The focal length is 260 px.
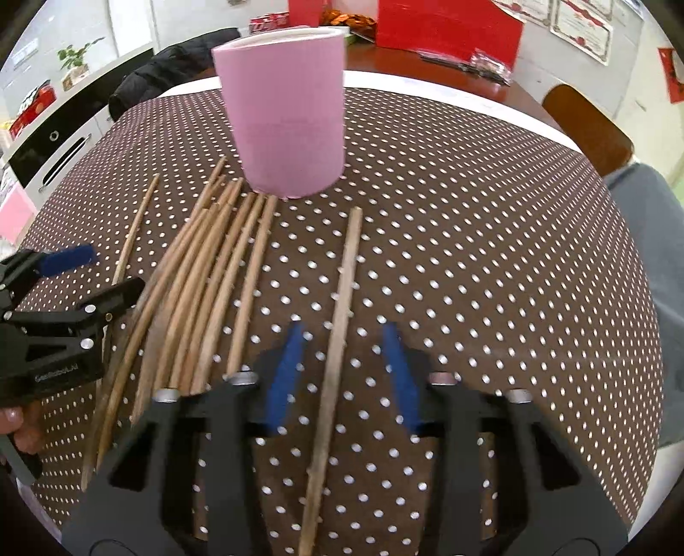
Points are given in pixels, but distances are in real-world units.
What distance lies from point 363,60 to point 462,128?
324 millimetres

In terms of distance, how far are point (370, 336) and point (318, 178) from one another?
0.109 metres

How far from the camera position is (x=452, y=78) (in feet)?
1.294

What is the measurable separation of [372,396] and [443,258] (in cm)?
8.9

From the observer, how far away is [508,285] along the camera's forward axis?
0.139 m

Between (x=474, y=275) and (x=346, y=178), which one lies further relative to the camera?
(x=346, y=178)

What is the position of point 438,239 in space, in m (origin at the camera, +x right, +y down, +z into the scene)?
(0.059, -0.015, 0.158)

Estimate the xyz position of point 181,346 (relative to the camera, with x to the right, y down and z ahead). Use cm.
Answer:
(-8.6, 4.4, 11.5)

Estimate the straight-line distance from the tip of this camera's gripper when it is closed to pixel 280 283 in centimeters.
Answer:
4.5

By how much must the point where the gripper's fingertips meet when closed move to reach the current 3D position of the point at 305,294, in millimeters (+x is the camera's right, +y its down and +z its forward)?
(-21, -21, 8)

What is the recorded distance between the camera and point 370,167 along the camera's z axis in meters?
0.199

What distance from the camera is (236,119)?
133 millimetres

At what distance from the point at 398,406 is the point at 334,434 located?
0.032 meters

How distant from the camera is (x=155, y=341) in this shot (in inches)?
4.50

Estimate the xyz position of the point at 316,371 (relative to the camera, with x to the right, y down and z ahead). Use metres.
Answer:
(-0.012, 0.050, 0.116)

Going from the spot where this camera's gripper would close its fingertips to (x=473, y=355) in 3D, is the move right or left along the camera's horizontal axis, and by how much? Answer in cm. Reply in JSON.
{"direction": "right", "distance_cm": 6.5}

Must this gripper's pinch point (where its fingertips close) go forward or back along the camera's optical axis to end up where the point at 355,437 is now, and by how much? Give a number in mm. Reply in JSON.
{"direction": "back", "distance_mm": 31}

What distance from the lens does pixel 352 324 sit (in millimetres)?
129

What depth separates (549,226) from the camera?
6.59 inches

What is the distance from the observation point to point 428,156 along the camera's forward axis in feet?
0.678

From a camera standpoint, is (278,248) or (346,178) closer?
(278,248)

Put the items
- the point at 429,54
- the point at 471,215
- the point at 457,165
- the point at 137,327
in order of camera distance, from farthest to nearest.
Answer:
the point at 429,54 → the point at 457,165 → the point at 471,215 → the point at 137,327

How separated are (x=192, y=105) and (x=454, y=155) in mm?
365

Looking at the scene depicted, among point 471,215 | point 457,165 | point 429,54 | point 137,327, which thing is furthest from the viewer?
point 429,54

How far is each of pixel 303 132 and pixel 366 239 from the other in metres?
0.075

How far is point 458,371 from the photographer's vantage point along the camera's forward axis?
11.4cm

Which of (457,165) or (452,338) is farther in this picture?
(457,165)
